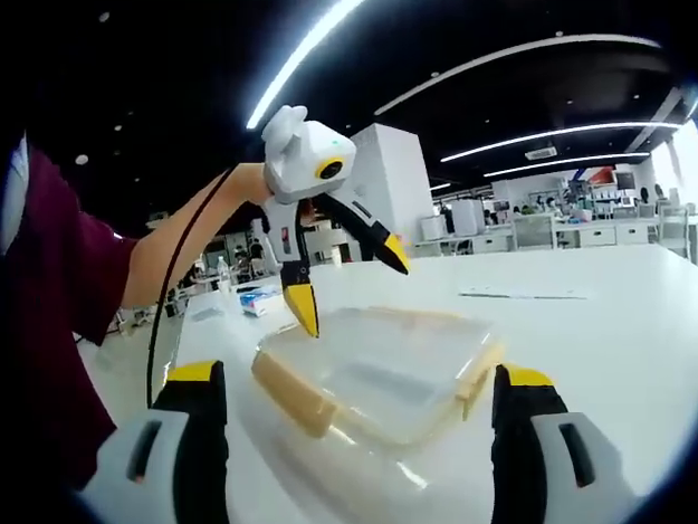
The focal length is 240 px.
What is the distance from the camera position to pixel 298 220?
223 millimetres

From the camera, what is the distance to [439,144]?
420.9cm

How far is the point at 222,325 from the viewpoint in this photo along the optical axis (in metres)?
0.608

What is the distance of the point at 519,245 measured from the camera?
1817mm

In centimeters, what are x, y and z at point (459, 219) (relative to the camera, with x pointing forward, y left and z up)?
(249.5, -127.4, 49.6)

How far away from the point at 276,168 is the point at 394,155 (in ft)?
11.493

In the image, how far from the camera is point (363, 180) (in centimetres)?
344.7

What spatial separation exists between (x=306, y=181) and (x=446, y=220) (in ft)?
10.017

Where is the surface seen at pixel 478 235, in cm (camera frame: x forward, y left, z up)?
(231.9, -142.4, 30.1)

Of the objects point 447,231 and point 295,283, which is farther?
point 447,231

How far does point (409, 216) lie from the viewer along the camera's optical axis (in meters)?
3.273

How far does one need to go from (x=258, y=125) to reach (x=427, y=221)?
8.660ft

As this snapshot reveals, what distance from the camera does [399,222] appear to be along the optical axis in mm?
3137

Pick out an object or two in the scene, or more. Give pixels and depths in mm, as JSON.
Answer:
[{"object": "flat sheet", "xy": [514, 294], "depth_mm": 408}]

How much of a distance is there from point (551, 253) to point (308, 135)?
98.9 cm

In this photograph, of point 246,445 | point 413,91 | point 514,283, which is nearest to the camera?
point 246,445

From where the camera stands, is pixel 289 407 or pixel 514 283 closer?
pixel 289 407

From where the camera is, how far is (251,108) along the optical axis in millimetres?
2406
